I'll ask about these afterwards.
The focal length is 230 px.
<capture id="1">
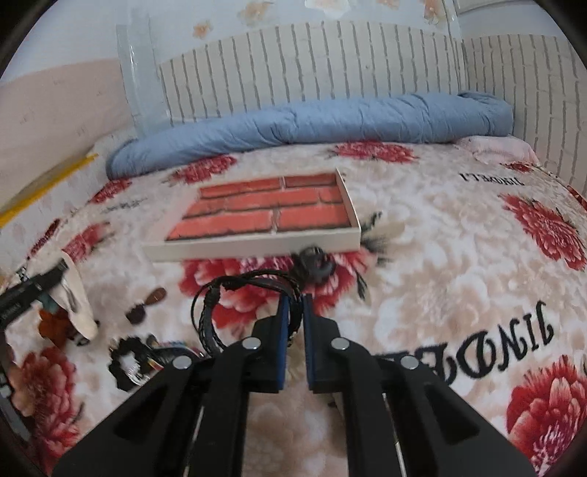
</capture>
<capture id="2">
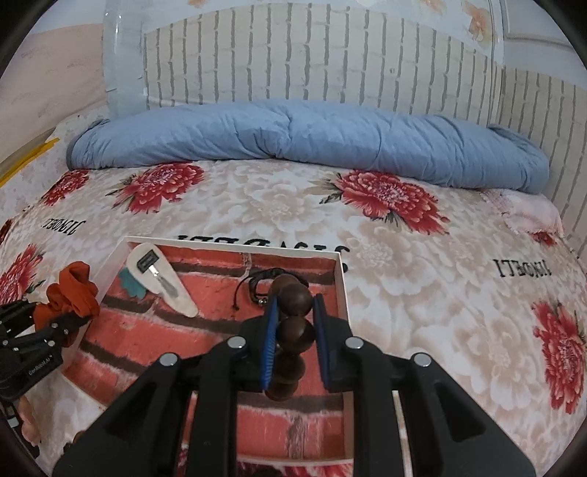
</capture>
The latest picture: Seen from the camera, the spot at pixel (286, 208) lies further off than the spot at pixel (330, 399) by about 24.2 cm.
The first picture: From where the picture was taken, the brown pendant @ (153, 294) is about 26.3 cm away.
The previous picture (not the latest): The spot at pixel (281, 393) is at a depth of 15.8 cm.
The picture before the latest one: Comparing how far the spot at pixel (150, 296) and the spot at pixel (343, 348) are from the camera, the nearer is the spot at pixel (343, 348).
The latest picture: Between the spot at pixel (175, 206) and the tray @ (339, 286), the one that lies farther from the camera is the spot at pixel (175, 206).
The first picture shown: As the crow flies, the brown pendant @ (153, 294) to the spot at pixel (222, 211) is 21.7 cm.
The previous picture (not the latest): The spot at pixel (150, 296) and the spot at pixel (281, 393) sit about 22.0 cm from each other.
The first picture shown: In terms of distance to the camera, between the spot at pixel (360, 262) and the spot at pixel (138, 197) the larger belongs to the spot at pixel (138, 197).
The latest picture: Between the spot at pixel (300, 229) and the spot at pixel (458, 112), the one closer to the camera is the spot at pixel (300, 229).
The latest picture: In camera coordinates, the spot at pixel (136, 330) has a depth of 20.9 cm.
